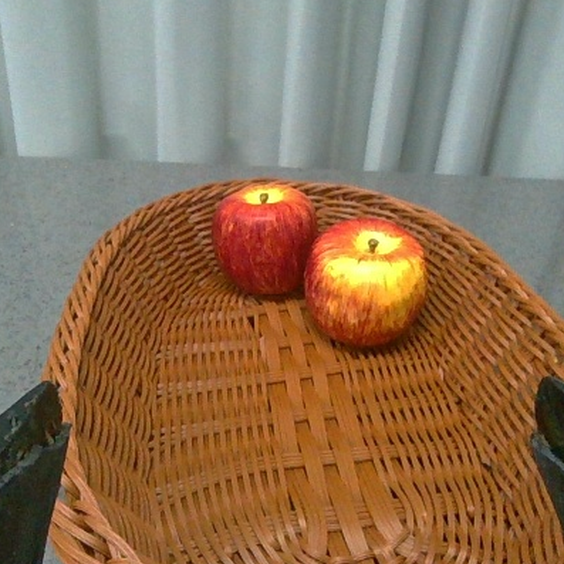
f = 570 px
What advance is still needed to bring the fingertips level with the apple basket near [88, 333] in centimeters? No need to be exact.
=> about 14 cm
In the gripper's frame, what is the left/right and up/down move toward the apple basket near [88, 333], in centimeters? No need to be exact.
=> 8 cm left and 9 cm down
